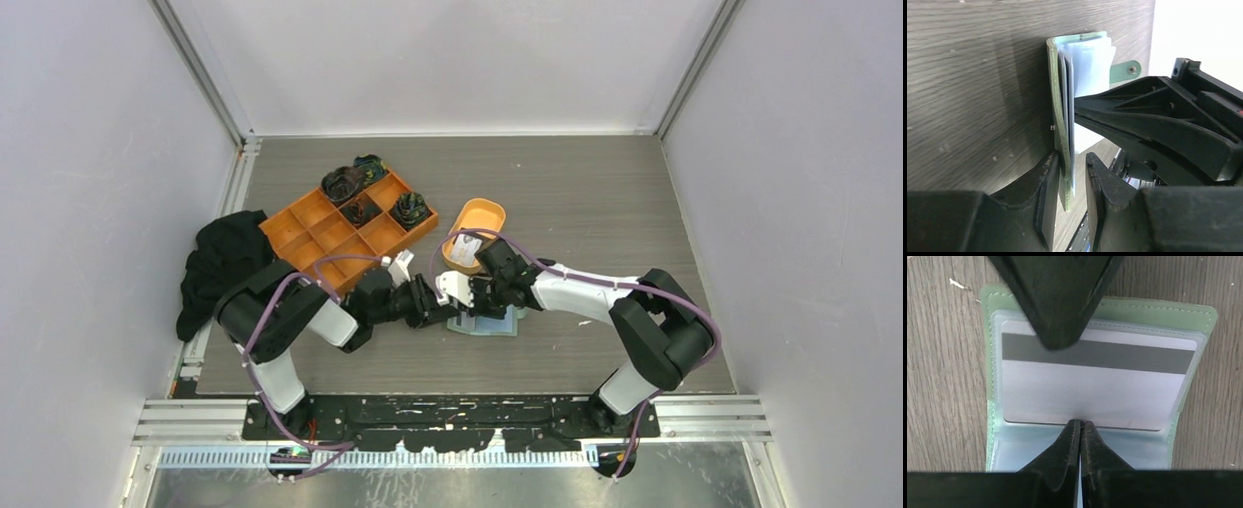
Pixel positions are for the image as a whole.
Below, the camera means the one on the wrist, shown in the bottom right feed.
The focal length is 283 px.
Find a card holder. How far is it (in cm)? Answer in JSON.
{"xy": [1193, 316], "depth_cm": 14.4}
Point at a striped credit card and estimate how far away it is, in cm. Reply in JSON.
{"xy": [1092, 385], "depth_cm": 14.3}
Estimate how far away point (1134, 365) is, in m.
0.143
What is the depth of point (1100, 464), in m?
0.087
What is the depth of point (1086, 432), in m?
0.122
